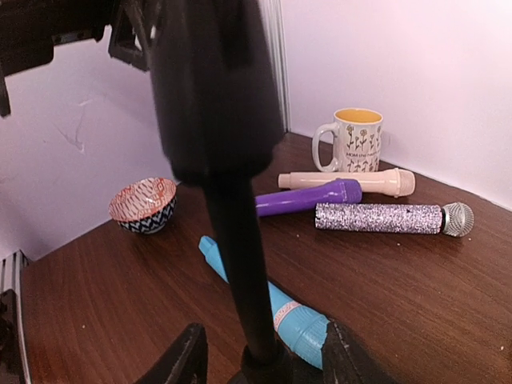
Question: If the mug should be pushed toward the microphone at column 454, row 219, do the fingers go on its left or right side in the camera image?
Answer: Left.

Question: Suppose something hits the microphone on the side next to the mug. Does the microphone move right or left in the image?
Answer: Right.

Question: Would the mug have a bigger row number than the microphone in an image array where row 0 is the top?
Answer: No.

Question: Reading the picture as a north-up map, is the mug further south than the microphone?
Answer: No.

